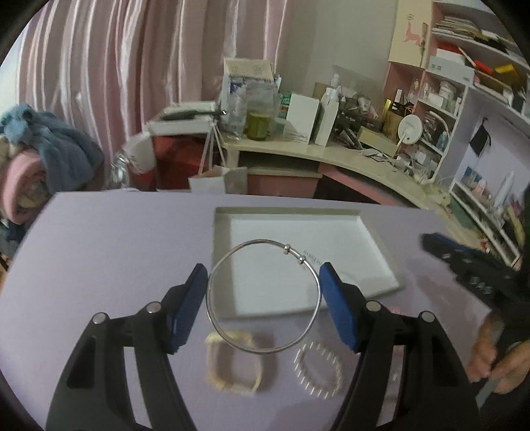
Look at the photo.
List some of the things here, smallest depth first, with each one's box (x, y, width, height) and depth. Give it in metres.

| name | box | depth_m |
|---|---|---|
| white box | [212, 207, 191, 111] | 0.278 |
| white paper bag | [188, 124, 59, 70] | 0.613 |
| white box | [221, 58, 53, 54] | 0.629 |
| green jar | [246, 111, 26, 30] | 0.655 |
| white box | [284, 93, 36, 51] | 0.689 |
| white box | [314, 100, 25, 46] | 0.750 |
| white bottle | [329, 89, 10, 14] | 0.814 |
| white bottle | [320, 87, 14, 21] | 0.836 |
| white bottle | [330, 74, 10, 15] | 0.855 |

